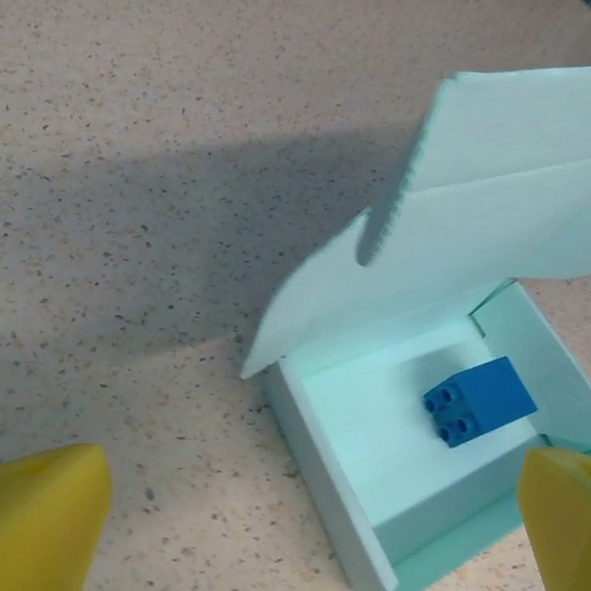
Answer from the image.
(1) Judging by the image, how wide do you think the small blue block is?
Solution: 31 mm.
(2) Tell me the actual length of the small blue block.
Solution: 49 mm.
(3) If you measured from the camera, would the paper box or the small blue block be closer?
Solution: The paper box.
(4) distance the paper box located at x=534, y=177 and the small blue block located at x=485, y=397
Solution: 124 mm.
